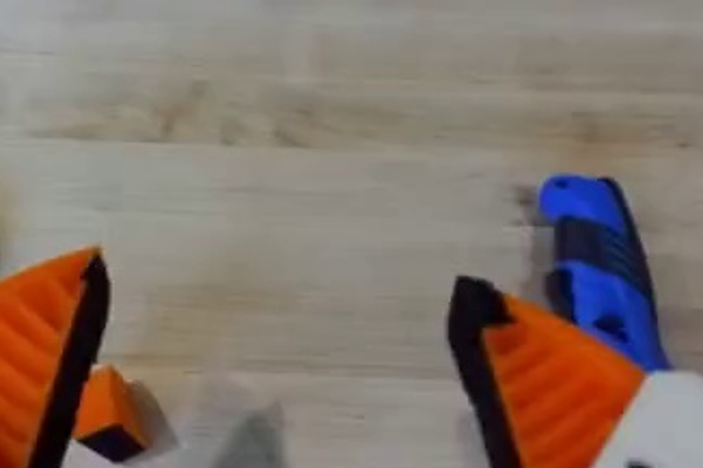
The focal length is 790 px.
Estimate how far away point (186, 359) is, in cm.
42.5
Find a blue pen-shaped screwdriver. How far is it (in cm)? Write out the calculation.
Location: (602, 277)
Edges: (547, 285), (646, 265)
Span in the image = √((646 − 547)² + (285 − 265)²) = 101 px
Physical span ≈ 5.0 cm
Distance from the camera = focal length × physical span / span in the image = 790 × 5.0 / 101 = 39.1 cm
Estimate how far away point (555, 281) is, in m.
0.419
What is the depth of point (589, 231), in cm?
41.2
